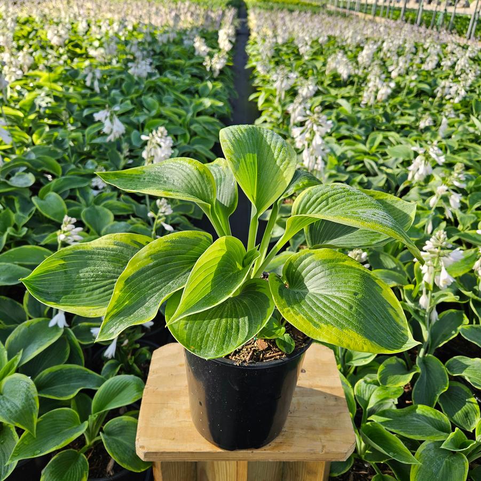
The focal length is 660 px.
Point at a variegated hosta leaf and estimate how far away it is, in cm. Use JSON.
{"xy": [340, 303], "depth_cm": 78.9}
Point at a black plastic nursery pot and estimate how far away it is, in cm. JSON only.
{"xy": [242, 398], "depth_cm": 91.5}
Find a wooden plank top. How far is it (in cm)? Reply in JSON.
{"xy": [294, 441], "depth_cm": 100.2}
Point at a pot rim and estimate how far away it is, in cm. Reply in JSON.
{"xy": [258, 363], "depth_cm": 87.4}
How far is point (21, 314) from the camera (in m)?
1.458
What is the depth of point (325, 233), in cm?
94.9
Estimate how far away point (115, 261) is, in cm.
87.4
